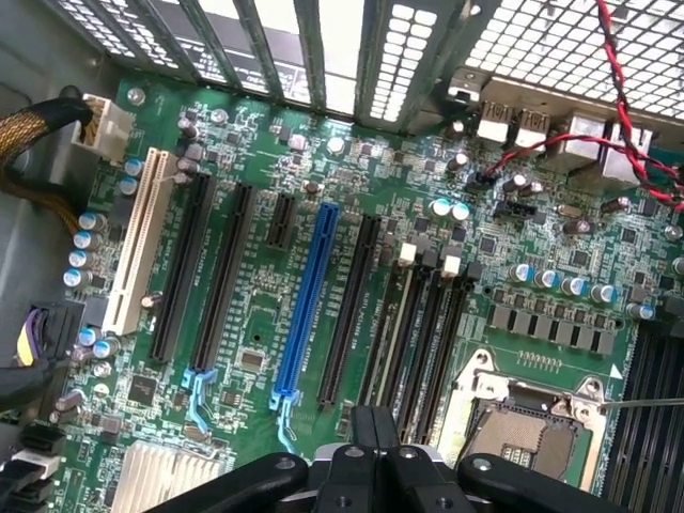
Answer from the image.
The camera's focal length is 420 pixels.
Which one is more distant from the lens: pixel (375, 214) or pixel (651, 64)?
Pixel (375, 214)
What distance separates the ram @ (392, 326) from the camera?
20.3 cm
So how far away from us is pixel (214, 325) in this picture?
19.4 cm
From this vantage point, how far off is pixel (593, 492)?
20.2 cm
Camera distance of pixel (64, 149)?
18.9 cm
